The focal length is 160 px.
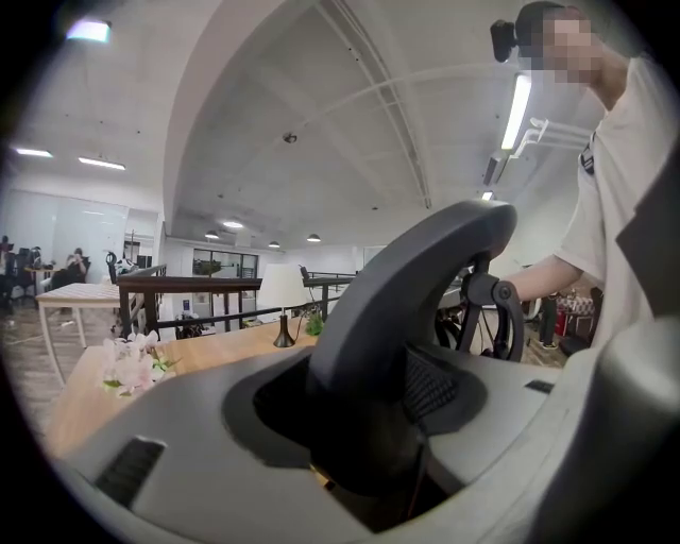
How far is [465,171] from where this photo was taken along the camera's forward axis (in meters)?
2.734

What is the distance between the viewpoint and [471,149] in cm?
206.4

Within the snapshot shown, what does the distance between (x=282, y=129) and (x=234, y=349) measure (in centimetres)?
313.8

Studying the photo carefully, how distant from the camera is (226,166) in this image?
2.761 metres

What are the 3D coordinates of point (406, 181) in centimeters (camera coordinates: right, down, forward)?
(145.2, -216.7, 363.5)

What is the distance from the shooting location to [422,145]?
226.4cm

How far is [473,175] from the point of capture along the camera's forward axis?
2798 millimetres

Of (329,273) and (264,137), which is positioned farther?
(329,273)

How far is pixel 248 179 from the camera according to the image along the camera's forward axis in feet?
11.191

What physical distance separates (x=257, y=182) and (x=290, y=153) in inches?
60.20

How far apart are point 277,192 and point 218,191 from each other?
1811 millimetres

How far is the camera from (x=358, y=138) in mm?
2391

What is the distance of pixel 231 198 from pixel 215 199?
0.581 meters

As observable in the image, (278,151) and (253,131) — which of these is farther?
(278,151)

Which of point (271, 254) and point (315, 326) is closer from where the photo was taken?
point (315, 326)

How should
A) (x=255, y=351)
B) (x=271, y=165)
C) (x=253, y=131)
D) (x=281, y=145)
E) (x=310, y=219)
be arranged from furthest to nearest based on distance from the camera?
1. (x=310, y=219)
2. (x=271, y=165)
3. (x=281, y=145)
4. (x=253, y=131)
5. (x=255, y=351)

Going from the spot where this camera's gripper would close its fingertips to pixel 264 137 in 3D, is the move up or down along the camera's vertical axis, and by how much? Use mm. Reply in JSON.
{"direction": "up", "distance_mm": 2377}

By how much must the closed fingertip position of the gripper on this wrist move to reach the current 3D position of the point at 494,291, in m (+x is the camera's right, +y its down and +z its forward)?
(0.235, -0.012, 0.101)

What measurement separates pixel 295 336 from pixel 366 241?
5.379 meters

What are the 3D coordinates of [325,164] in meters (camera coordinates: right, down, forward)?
(-0.507, -2.265, 3.154)

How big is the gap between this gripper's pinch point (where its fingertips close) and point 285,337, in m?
0.671

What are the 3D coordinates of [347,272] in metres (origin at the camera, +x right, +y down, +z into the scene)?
(-0.027, 0.222, 6.342)

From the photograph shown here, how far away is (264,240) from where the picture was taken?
21.625 ft

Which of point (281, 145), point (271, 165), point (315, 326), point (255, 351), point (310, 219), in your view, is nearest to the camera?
point (255, 351)

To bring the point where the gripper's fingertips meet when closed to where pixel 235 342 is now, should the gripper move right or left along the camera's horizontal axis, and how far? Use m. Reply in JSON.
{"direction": "left", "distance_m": 0.512}

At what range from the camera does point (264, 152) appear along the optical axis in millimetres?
2603

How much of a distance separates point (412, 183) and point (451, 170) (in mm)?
1046
